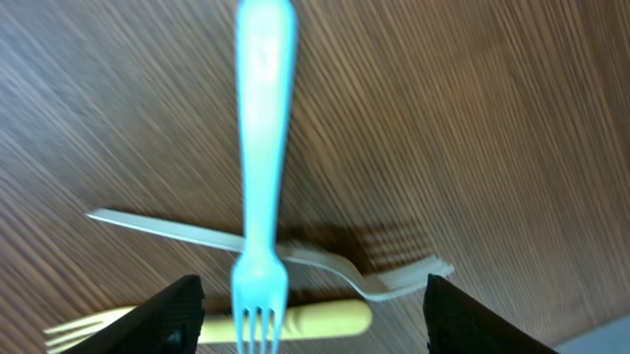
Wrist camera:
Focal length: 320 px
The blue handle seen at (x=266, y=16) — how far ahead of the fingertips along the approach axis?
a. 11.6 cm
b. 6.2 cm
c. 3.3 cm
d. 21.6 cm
b
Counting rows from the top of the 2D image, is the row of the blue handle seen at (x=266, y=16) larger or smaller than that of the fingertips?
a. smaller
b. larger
a
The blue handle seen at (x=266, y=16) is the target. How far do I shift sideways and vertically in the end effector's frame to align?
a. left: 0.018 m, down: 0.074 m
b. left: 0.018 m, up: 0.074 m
b
